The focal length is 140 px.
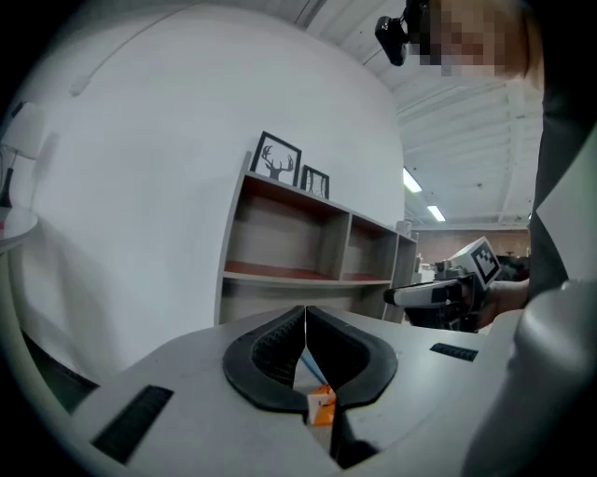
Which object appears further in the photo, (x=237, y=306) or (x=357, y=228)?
(x=357, y=228)

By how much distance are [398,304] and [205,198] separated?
0.49 meters

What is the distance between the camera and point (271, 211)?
0.43 meters

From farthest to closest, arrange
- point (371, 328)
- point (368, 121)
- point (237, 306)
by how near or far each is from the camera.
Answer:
point (368, 121) → point (237, 306) → point (371, 328)

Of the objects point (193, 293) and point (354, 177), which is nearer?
point (193, 293)

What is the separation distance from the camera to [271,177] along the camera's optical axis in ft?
1.28

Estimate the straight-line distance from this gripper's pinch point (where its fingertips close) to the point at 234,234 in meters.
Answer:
0.34

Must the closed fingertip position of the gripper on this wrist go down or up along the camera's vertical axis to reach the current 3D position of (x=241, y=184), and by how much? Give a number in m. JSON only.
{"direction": "up", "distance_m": 0.162}

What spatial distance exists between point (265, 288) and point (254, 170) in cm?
35.2

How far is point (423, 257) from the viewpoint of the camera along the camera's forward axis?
351.4 centimetres

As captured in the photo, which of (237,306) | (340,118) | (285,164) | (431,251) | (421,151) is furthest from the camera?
(431,251)

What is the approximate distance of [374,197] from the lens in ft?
2.16

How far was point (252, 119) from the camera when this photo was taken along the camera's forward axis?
1.258 ft

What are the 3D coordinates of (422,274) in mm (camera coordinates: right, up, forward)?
(2129, -648, 2005)

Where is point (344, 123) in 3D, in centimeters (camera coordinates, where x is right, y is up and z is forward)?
(21.4, 56.9, 57.1)

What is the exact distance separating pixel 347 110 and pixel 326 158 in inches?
15.69

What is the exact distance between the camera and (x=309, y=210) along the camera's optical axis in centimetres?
46.5

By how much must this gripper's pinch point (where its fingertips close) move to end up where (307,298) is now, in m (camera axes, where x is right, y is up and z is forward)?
(0.014, -0.170, 0.383)

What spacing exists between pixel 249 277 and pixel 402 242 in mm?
812

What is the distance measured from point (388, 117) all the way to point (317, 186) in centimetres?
102.4

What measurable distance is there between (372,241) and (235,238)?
0.60m

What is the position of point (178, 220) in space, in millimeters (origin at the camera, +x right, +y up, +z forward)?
(-332, 47, 310)

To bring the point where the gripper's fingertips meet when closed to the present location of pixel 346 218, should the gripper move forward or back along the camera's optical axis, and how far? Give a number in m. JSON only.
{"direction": "forward", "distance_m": 0.302}

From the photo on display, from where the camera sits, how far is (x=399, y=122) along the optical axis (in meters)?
1.31

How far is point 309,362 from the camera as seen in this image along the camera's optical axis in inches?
16.13

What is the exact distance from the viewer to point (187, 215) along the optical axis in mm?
322

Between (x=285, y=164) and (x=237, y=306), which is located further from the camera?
(x=285, y=164)
